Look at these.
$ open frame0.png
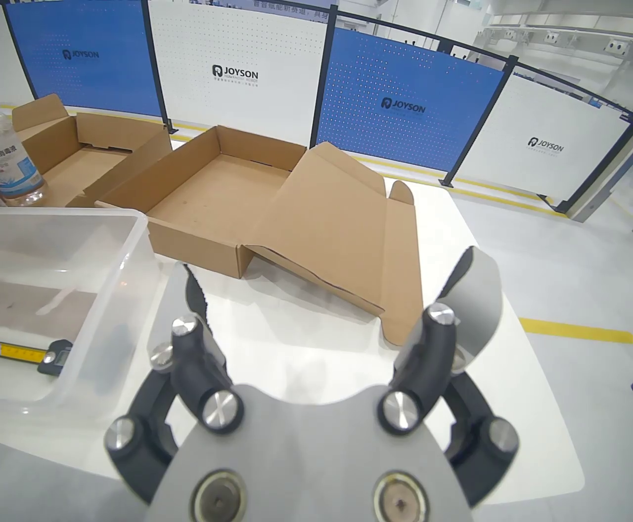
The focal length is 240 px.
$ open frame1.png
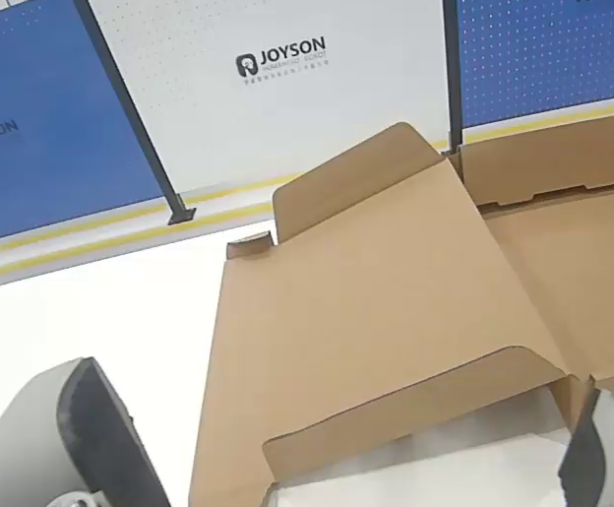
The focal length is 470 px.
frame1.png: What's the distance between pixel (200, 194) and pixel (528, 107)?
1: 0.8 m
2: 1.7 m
2
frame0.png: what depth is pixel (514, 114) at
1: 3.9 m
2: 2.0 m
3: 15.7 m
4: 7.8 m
2
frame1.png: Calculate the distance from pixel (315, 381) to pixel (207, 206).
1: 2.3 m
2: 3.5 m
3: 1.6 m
1
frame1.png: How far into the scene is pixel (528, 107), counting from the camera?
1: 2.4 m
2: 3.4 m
1
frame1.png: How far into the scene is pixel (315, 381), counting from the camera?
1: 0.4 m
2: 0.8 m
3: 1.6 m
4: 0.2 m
1
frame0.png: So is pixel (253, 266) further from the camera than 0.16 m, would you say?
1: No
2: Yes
2
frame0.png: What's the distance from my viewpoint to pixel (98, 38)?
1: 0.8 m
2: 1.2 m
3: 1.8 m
3
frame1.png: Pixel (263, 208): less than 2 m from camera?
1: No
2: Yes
1
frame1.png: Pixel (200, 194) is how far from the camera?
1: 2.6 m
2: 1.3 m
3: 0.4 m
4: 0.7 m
1
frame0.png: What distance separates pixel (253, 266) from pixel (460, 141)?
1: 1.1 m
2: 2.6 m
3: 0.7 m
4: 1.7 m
2
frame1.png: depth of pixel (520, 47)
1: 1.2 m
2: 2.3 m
2
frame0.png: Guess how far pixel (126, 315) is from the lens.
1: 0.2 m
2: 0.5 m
1
